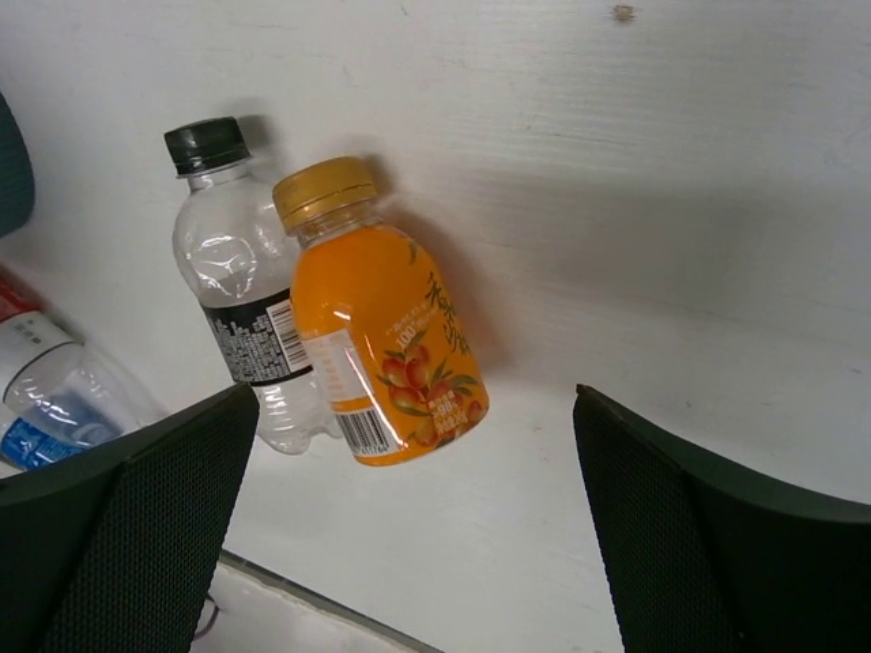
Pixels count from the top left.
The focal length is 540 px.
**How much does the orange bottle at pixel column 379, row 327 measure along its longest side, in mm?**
About 115 mm

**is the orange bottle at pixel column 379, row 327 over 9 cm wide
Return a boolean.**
False

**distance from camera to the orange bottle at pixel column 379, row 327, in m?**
About 0.195 m

